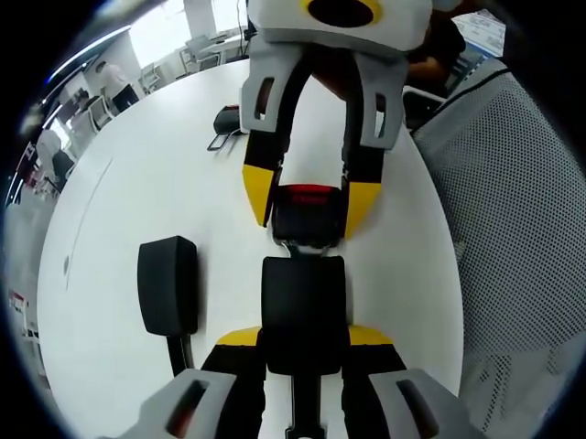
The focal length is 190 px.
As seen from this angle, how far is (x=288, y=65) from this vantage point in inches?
3.10

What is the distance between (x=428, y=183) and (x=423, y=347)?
160mm

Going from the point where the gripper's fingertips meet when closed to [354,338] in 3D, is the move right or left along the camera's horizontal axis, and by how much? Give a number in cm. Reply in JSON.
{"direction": "right", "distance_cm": 2.2}

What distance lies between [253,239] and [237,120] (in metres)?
0.15

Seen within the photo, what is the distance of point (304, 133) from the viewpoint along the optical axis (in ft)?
0.66

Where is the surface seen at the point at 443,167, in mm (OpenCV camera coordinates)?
(167, -77, 177)

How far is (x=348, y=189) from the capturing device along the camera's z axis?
0.387 feet

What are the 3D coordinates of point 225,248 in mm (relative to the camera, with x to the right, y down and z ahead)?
(-62, 13, 148)

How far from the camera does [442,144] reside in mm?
173

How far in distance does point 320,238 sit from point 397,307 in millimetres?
80

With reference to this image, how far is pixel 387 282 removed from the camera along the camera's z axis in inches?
5.27

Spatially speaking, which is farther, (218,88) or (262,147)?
(218,88)

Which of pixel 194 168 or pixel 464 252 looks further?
pixel 194 168

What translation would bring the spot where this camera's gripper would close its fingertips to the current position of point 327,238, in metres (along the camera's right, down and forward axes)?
(0.013, -0.054, 0.015)

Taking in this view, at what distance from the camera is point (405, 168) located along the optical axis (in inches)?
7.06

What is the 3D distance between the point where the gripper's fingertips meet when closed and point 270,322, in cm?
2.9

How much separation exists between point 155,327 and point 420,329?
201 mm

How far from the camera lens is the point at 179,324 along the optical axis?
10.3cm

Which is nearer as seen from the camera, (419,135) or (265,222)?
(265,222)

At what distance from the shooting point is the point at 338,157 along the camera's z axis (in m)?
0.18

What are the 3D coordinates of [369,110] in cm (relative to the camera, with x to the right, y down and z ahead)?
(3.9, -7.1, 9.2)

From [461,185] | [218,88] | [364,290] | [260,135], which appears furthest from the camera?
[218,88]

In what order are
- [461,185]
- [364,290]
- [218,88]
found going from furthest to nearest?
[218,88]
[461,185]
[364,290]

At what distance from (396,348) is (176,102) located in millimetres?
523

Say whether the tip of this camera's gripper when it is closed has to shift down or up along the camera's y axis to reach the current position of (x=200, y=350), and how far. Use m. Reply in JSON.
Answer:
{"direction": "down", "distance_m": 0.032}

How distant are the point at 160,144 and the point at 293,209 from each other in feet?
0.83

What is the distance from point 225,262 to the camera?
0.468 feet
